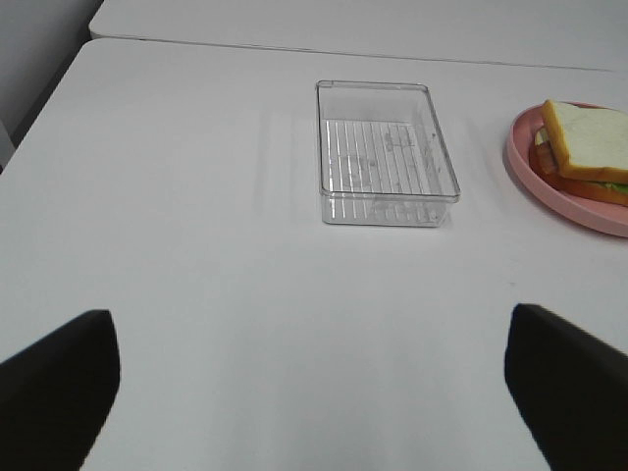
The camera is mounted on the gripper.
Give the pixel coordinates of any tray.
(386, 153)
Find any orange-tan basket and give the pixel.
Orange-tan basket not found
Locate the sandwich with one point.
(588, 151)
